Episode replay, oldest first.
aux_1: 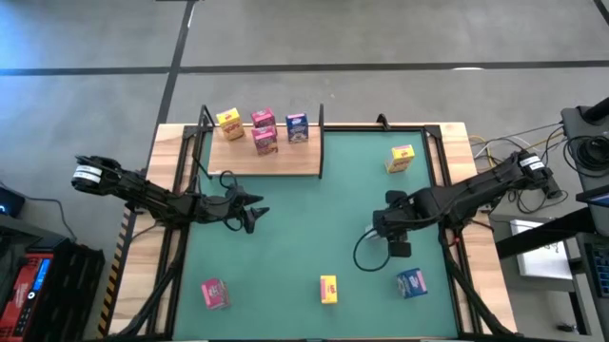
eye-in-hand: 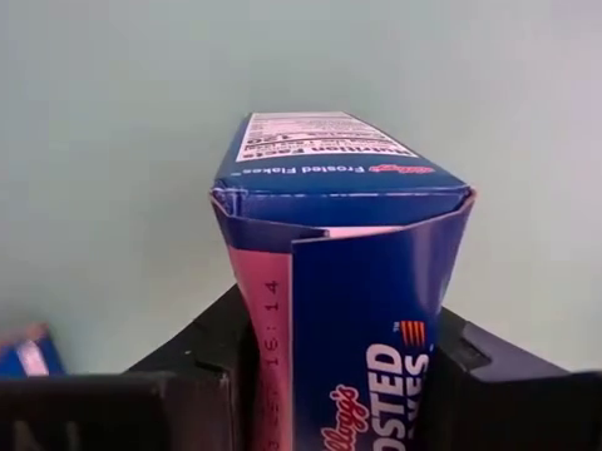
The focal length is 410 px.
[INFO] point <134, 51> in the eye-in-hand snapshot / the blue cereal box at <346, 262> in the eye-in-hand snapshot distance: 175 millimeters
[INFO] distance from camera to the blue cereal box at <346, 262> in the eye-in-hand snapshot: 60 millimeters
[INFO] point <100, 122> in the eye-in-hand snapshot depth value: 190 millimeters
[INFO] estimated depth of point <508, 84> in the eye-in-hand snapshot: 206 millimeters
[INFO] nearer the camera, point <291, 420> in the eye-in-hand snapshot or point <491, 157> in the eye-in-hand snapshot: point <291, 420> in the eye-in-hand snapshot
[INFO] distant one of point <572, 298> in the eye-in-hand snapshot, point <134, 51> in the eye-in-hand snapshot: point <572, 298> in the eye-in-hand snapshot
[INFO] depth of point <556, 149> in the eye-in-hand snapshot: 213 millimeters
